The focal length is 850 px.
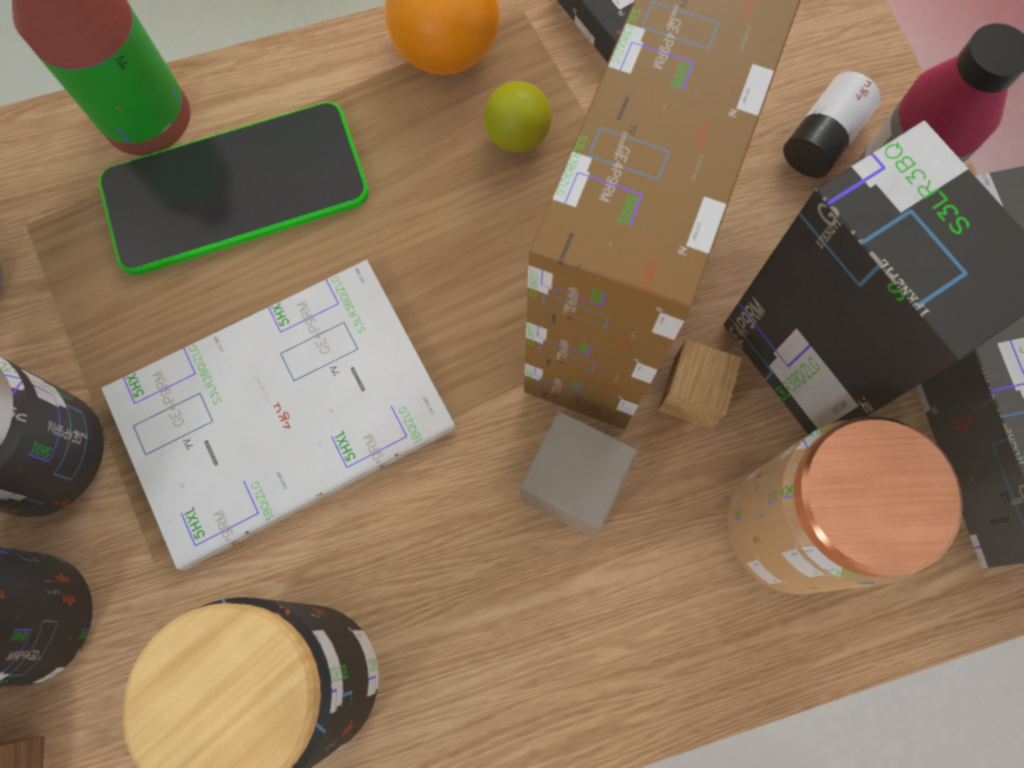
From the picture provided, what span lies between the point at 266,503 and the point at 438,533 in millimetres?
99

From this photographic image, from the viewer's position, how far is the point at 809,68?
56.9 centimetres

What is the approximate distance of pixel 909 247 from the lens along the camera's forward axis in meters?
0.350

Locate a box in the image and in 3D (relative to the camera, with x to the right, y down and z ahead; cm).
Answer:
(881, 283), at (15.5, -4.2, 35.4)

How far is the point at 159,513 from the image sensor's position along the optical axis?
0.477 metres

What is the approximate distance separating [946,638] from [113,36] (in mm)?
565

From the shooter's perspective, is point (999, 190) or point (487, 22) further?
point (487, 22)

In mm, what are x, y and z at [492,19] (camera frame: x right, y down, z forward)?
(-12, -228, 528)

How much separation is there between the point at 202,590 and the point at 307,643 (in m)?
0.161

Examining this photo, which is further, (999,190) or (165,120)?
(165,120)

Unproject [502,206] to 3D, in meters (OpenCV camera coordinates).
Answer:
(-0.006, -0.113, 0.541)

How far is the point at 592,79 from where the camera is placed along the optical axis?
568mm

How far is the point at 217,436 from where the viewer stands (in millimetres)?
489

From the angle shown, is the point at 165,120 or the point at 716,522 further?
the point at 165,120

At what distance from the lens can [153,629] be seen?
0.470m

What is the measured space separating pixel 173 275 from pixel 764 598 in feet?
1.324

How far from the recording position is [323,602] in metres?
0.474

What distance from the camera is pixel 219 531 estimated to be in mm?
474
